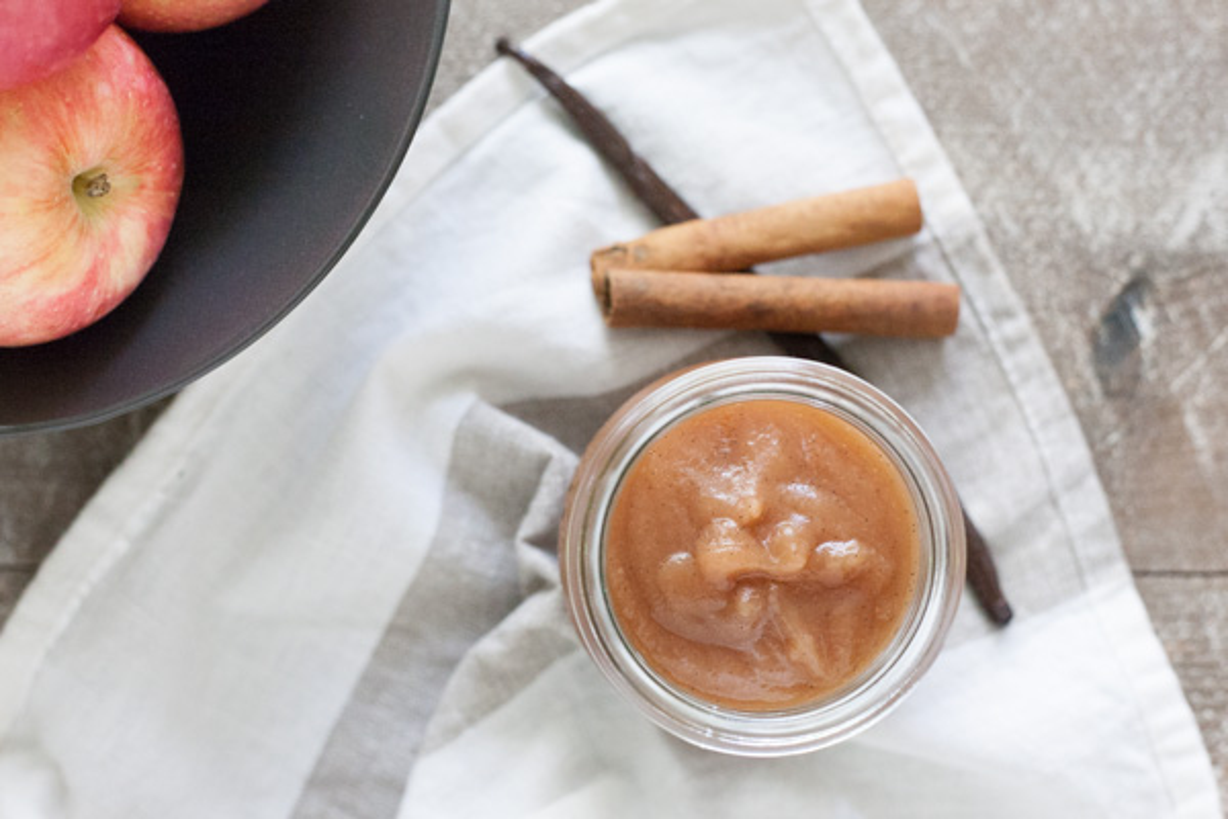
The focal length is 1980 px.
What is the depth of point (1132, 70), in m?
0.491
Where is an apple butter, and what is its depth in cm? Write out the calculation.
Pixel: (760, 553)
Opposite edges: (621, 627), (899, 476)
Size in pixels = √((899 - 621)² + (627 - 476)²) = 316 px
True size ≈ 6.9 cm
Depth = focal length · true size / size in pixels = 1980 · 6.9 / 316 = 43.2 cm
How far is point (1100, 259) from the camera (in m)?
0.490
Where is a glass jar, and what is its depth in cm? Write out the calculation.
Pixel: (858, 688)
Opposite edges: (596, 435), (924, 672)
Size in pixels = √((924 - 596)² + (672 - 435)²) = 405 px
True size ≈ 8.9 cm
Depth = focal length · true size / size in pixels = 1980 · 8.9 / 405 = 43.5 cm
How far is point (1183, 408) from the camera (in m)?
0.491
